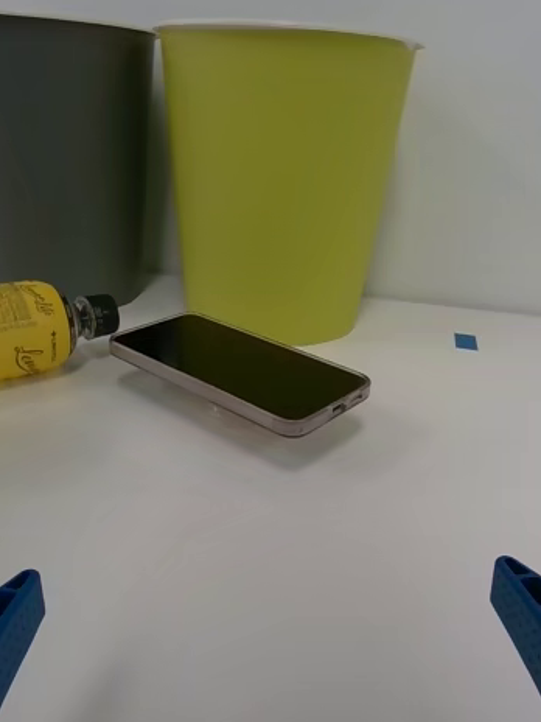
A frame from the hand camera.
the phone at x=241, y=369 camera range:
37.1 cm
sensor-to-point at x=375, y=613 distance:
24.7 cm
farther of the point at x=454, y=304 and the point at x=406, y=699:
The point at x=454, y=304
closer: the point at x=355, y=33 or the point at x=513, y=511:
The point at x=513, y=511
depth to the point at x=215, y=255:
49.0 cm
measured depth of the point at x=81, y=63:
45.7 cm
